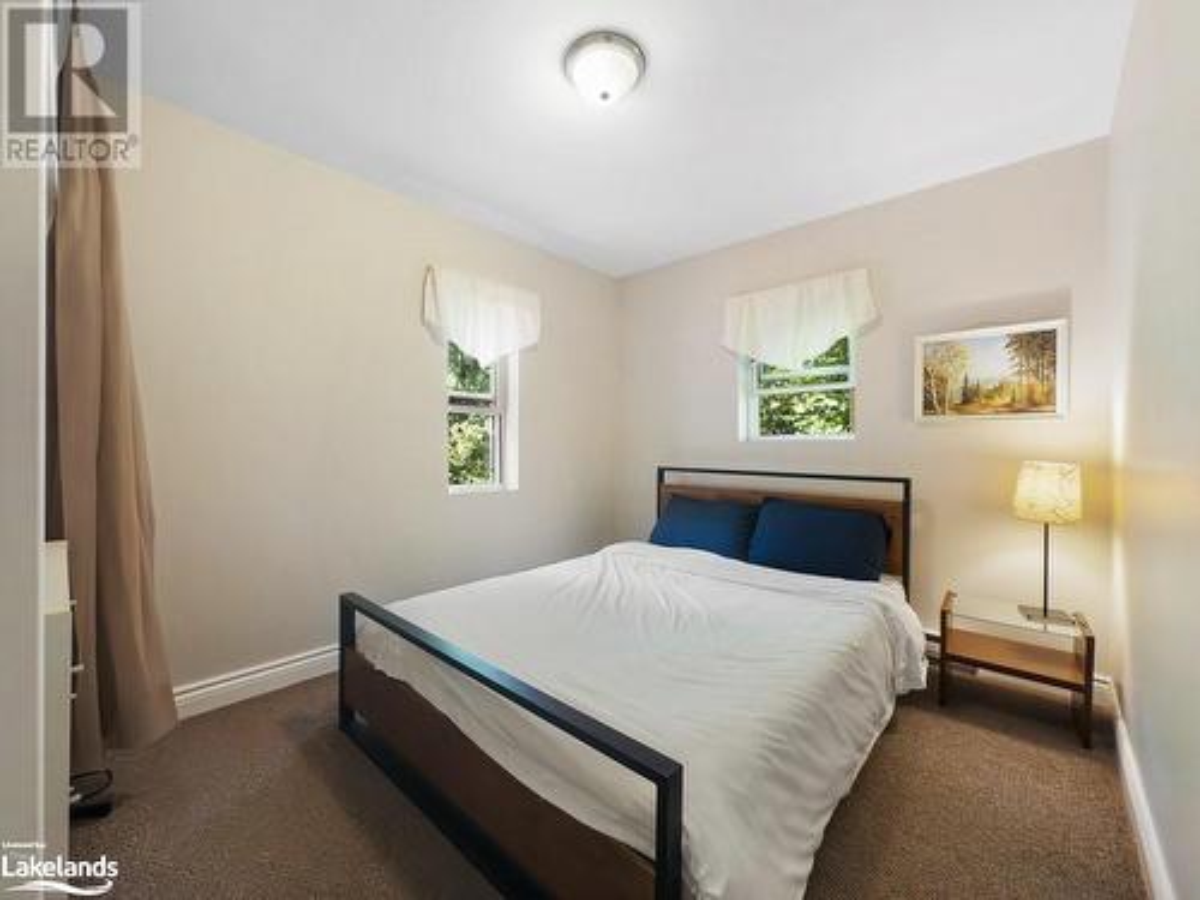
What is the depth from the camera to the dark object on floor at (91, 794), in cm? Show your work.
Edge pixels: (91, 770), (91, 818)
Real size across the view ≈ 15.5 cm
Size in the image = 818 - 770 = 48 px
Focal length ≈ 510 px
Distance = focal length * real size / size in the image = 510 * 15.5 / 48 = 164.7 cm
